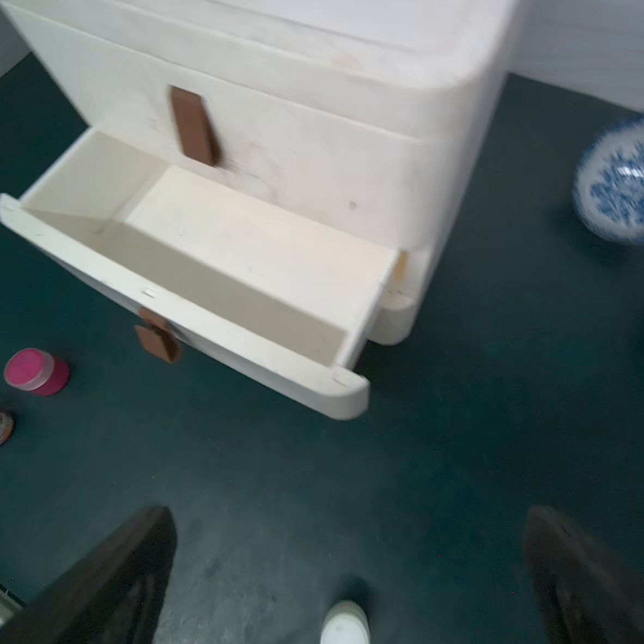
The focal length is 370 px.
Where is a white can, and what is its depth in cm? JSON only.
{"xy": [344, 628], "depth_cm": 25.3}
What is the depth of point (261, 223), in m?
0.310
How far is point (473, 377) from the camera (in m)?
0.352
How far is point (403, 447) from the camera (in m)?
0.327
